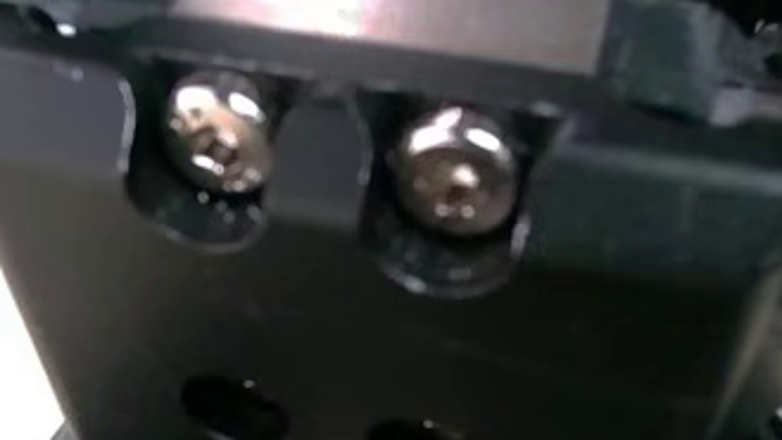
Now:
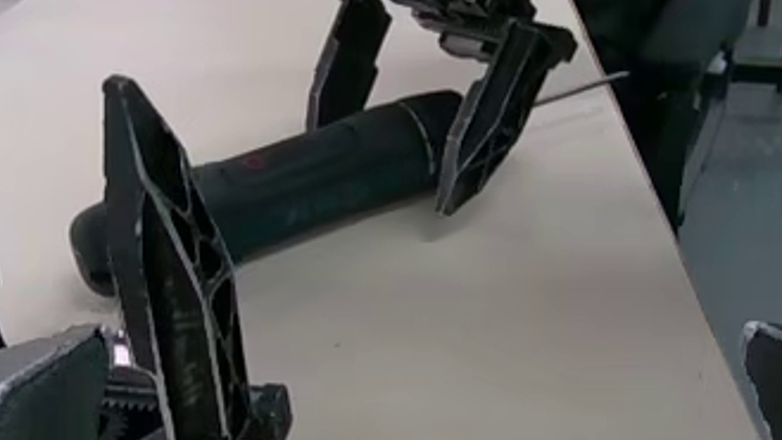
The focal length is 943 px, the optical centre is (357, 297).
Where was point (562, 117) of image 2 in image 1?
out of view
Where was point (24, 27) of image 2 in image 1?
out of view
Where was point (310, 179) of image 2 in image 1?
out of view
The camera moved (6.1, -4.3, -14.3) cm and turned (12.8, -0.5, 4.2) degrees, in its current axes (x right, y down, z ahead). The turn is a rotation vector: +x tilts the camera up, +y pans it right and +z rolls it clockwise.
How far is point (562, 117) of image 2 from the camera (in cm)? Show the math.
Same point in image 1: out of view, so can't triangulate
Estimated depth ≈ 45.3 cm
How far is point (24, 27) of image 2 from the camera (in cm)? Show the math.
Same point in image 1: out of view, so can't triangulate
Estimated depth ≈ 69.0 cm
